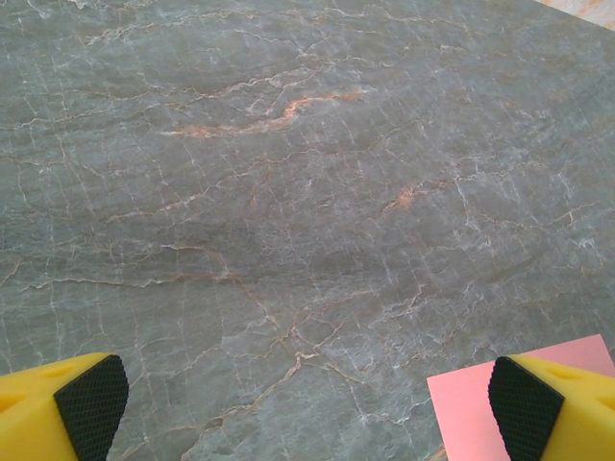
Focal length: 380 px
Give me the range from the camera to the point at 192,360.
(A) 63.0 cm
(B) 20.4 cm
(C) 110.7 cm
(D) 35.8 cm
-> (B)
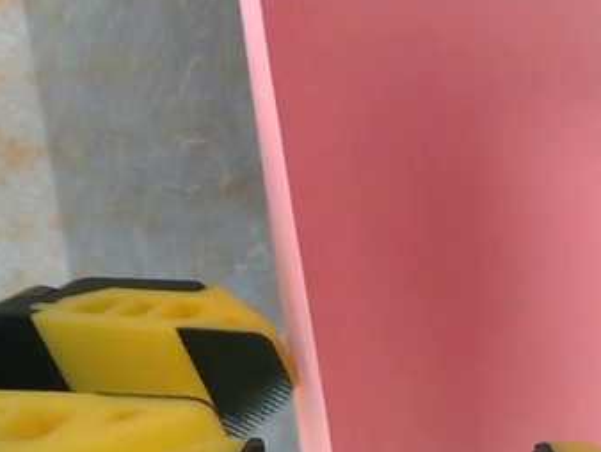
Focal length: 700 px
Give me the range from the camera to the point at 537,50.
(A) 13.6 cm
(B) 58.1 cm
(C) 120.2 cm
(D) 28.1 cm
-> (A)
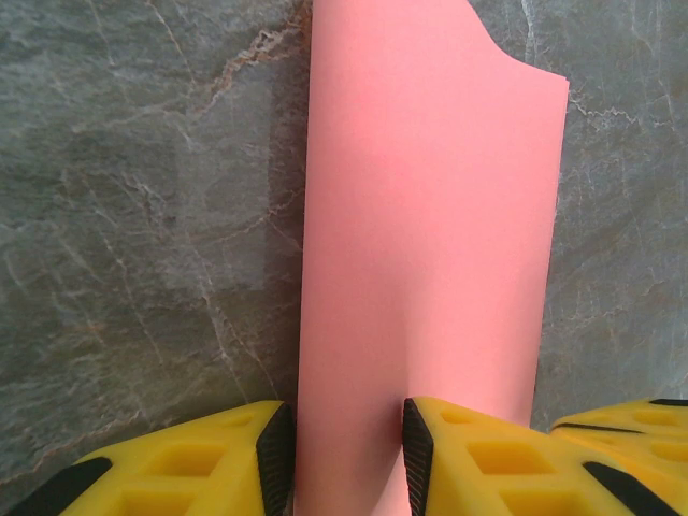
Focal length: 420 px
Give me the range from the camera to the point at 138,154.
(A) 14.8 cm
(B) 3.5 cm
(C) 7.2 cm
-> (C)
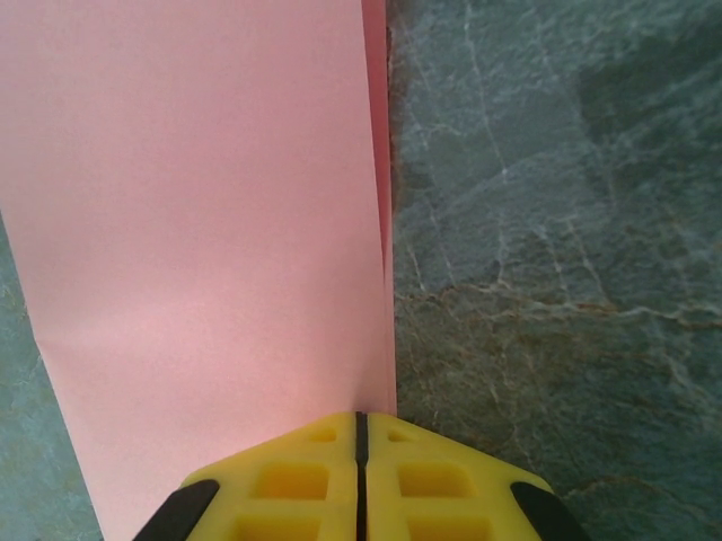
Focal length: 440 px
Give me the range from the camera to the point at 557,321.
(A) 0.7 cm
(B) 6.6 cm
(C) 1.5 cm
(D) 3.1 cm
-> (B)
